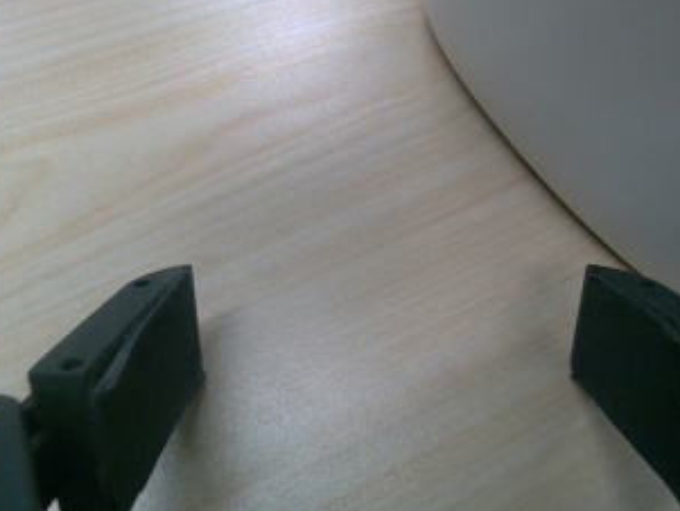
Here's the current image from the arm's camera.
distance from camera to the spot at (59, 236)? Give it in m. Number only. 0.121
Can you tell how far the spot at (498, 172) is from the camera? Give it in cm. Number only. 13.4
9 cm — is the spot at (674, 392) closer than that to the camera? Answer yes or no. yes
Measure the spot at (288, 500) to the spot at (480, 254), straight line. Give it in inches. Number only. 2.8
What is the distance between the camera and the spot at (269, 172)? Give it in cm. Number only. 13.2
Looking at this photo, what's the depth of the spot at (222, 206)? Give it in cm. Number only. 12.7
